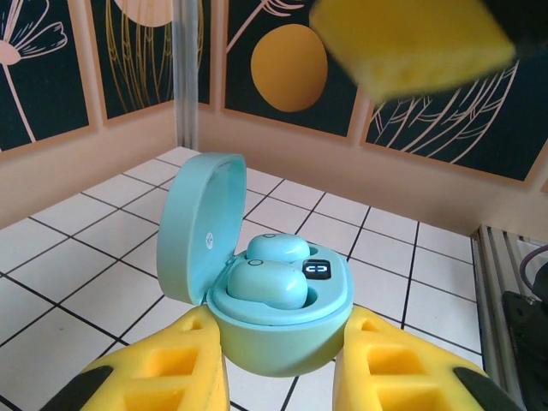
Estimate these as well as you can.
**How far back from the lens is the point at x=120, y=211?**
59.7 centimetres.

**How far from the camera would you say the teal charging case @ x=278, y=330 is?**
That's 7.4 centimetres.

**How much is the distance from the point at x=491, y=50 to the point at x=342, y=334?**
They're about 8.6 centimetres apart.

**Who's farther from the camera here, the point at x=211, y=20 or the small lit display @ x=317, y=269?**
The point at x=211, y=20, it's more distant.

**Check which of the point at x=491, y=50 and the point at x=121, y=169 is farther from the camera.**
That would be the point at x=121, y=169.

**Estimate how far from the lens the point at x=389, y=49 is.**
Around 7.5 centimetres.

